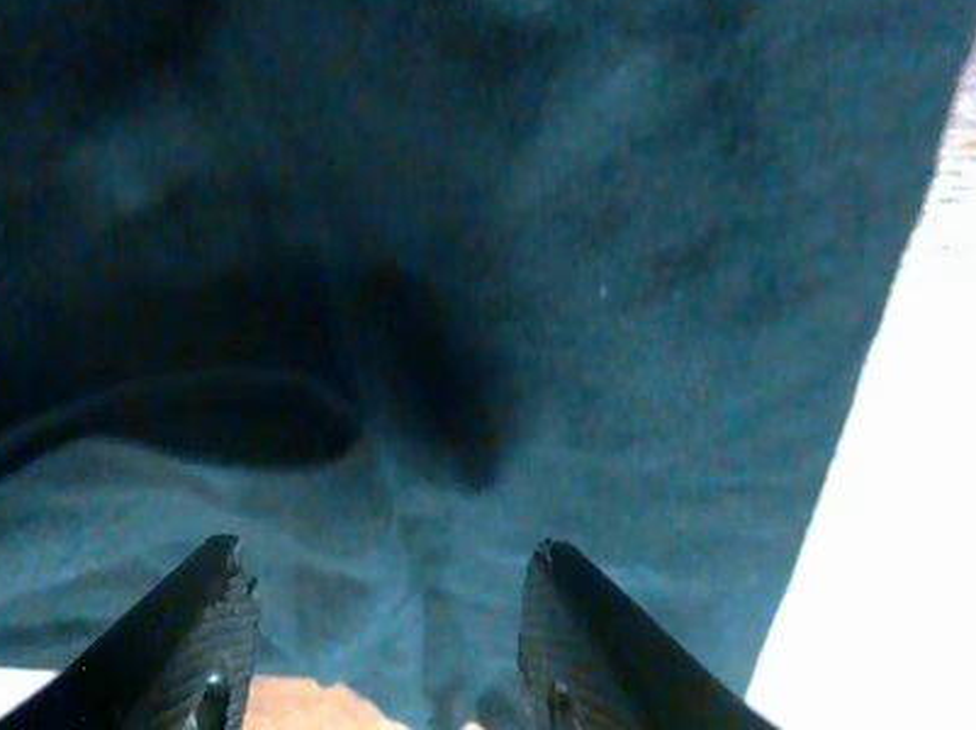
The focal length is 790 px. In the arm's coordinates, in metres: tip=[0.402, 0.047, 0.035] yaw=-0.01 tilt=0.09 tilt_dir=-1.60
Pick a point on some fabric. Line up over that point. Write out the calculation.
Fabric: pixel (59, 57)
Where the gripper would land: (390, 406)
Error right in the picture ≈ -0.039 m
Error up in the picture ≈ 0.056 m
Picture right, in the arm's axes = (cos(yaw), sin(yaw)) = (cos(-0.01), sin(-0.01)) = (1.000, -0.010)
Picture up, in the arm's axes = (-sin(yaw), cos(yaw)) = (0.010, 1.000)
Move = error right × picture right + error up × picture up = -0.039 × (1.000, -0.010) + 0.056 × (0.010, 1.000) = (-0.038, 0.056) m
Goal = tip + move = (0.402, 0.047) + (-0.038, 0.056) = (0.364, 0.103) m
Length of the move = √((-0.038)² + 0.056²) = 0.068 m
Lined up already (within 0.02 m)? 0.068 ≥ 0.02, so no
